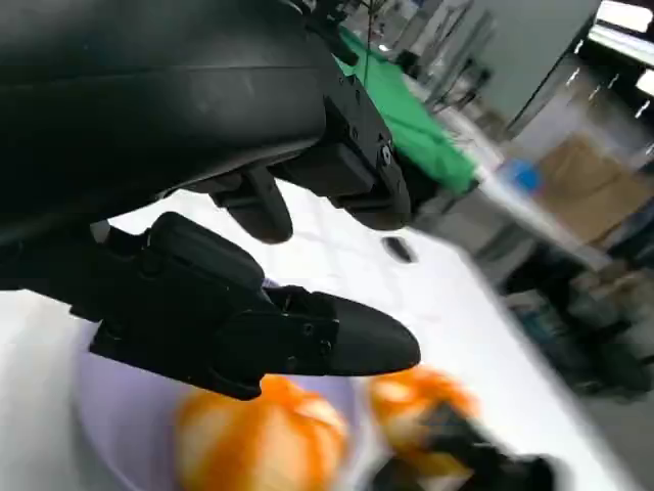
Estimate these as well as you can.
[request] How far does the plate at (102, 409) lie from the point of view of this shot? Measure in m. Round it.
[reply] approximately 0.23m
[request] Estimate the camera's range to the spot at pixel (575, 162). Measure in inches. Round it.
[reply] approximately 42in
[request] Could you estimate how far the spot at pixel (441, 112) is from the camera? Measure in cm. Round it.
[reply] approximately 139cm
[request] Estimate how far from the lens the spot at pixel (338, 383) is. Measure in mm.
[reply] approximately 333mm
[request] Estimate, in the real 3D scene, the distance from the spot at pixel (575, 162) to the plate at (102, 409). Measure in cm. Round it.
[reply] approximately 120cm
